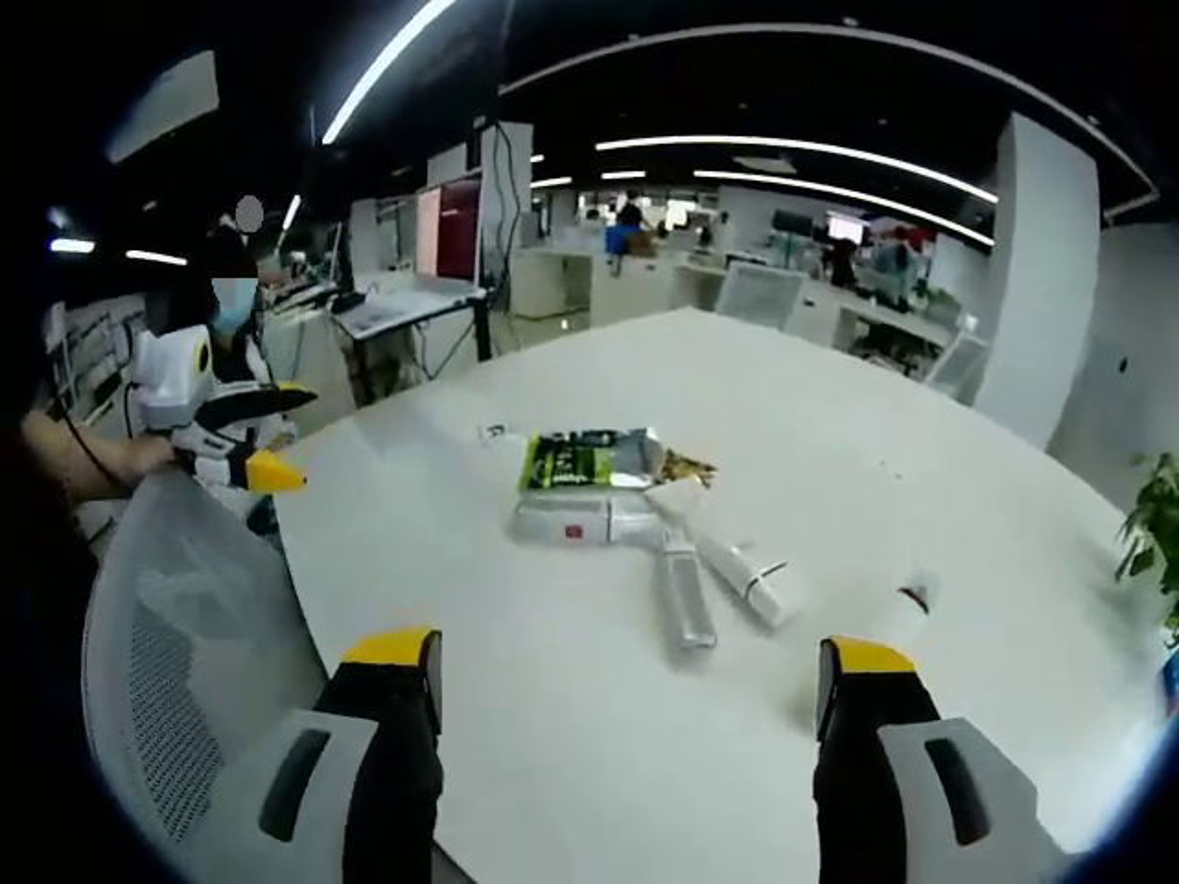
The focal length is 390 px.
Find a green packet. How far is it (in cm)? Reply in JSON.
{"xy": [583, 459], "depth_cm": 43.6}
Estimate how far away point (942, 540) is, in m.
0.329
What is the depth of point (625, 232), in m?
2.800
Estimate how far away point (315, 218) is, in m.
3.440
